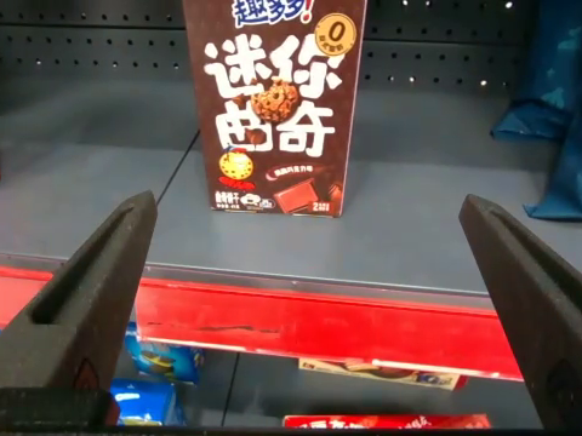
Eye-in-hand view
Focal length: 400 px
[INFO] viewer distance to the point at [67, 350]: 6.7 cm
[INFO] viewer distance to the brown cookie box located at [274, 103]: 23.7 cm
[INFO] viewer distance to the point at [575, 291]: 8.6 cm
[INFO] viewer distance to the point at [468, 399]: 62.9 cm
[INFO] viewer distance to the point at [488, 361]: 23.5 cm
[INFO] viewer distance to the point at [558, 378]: 7.9 cm
